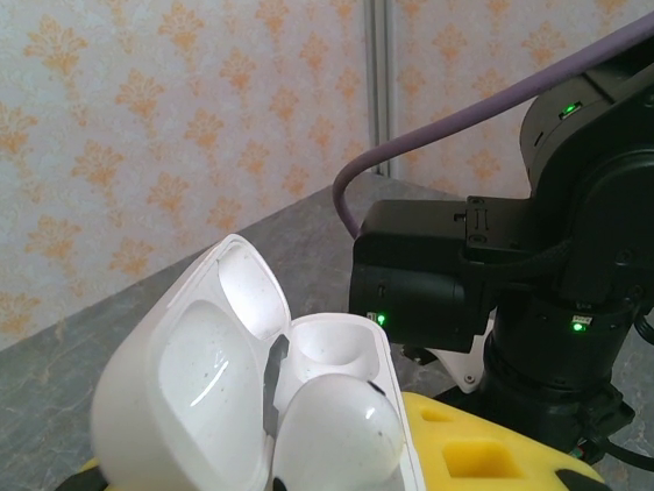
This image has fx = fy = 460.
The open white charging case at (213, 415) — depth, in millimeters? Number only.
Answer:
57
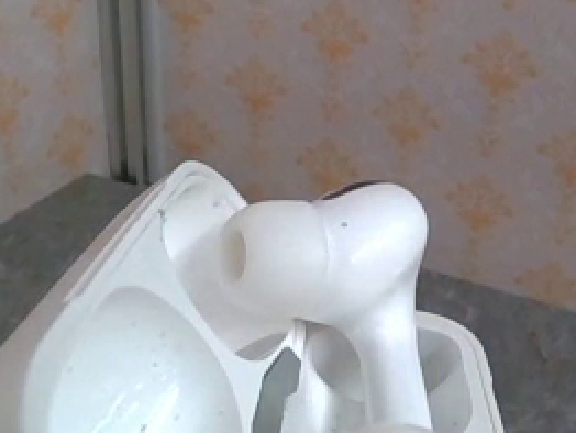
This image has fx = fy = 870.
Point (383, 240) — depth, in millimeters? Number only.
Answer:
85
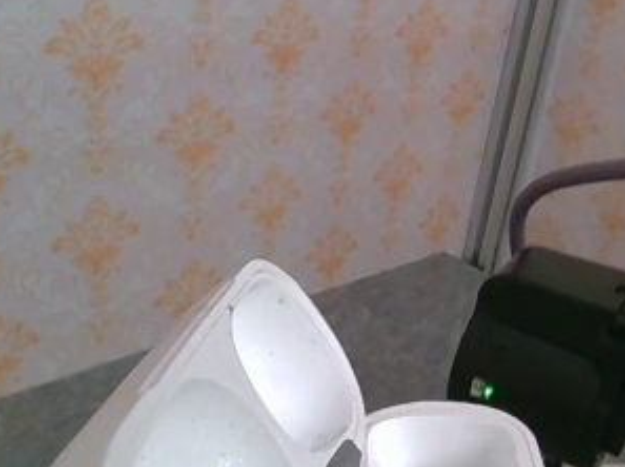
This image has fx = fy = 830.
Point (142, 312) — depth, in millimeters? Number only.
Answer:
610
